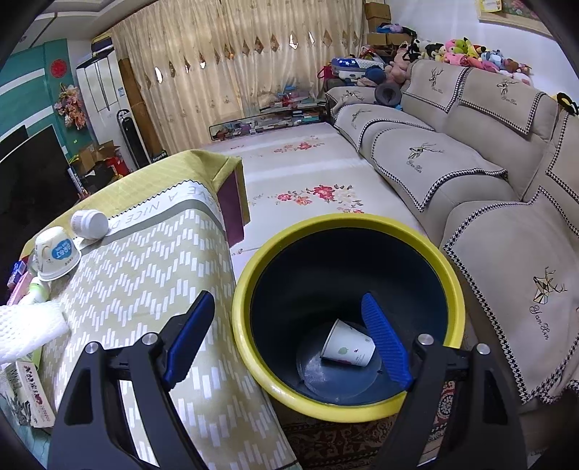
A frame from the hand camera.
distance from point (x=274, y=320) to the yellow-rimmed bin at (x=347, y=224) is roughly 15.4 cm
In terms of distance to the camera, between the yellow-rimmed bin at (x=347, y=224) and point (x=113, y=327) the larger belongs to the yellow-rimmed bin at (x=347, y=224).
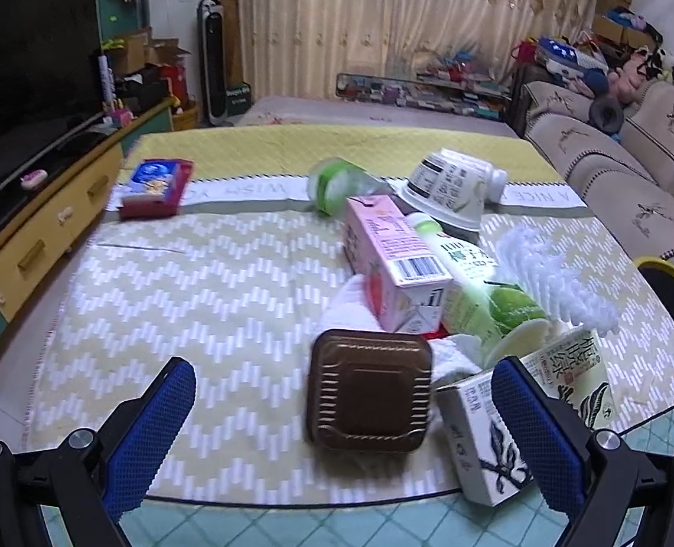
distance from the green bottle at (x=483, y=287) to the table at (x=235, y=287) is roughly 19.0 cm
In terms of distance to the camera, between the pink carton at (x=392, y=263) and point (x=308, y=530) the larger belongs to the pink carton at (x=392, y=263).
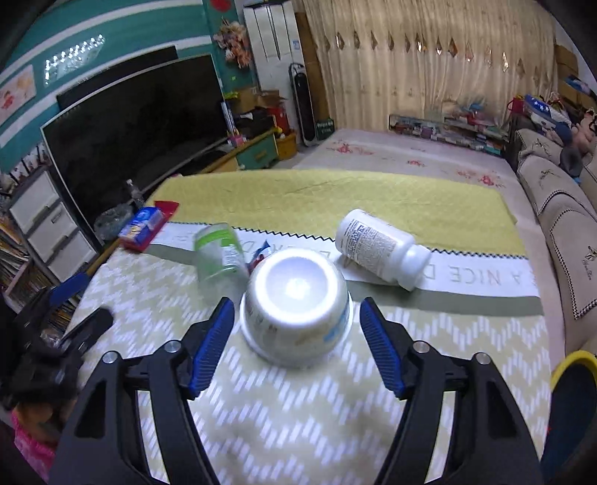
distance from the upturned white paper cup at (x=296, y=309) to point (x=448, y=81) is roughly 279.0 cm
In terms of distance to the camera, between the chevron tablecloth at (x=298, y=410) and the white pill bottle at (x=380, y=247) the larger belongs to the white pill bottle.
